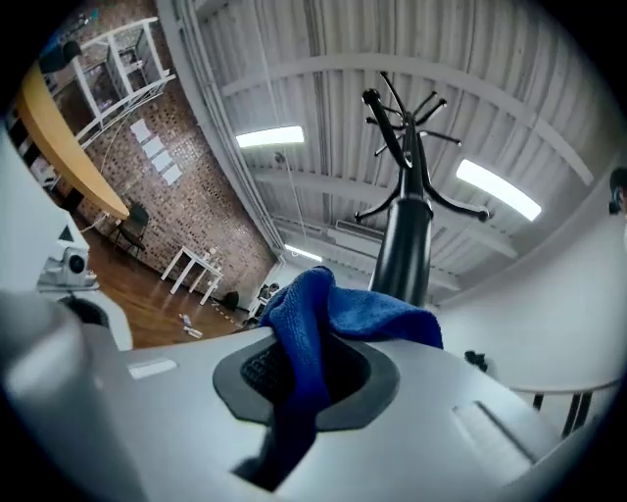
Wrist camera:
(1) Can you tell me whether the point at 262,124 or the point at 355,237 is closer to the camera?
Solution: Pretty sure it's the point at 262,124.
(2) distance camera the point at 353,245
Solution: It's 11.0 feet away.
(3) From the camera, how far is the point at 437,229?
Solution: The point at 437,229 sits about 7.4 feet away.
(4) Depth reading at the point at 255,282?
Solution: It's 16.6 feet away.
